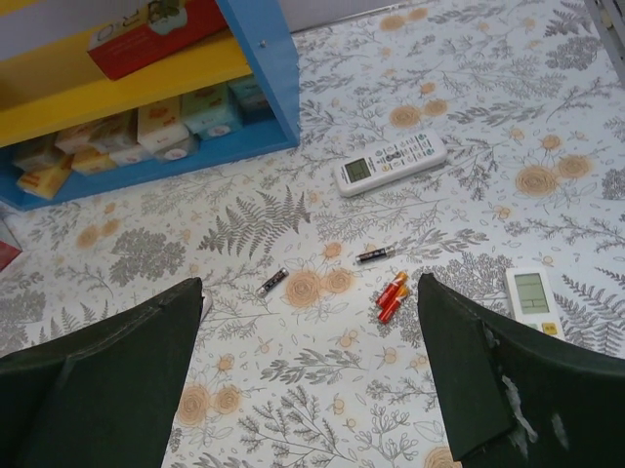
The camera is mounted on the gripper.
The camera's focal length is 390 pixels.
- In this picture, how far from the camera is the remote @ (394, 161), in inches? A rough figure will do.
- 18 inches
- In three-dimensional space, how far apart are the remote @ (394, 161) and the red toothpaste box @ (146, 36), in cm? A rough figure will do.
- 33 centimetres
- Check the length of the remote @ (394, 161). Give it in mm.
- 131 millimetres
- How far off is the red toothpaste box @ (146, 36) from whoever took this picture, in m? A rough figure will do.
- 0.45 metres
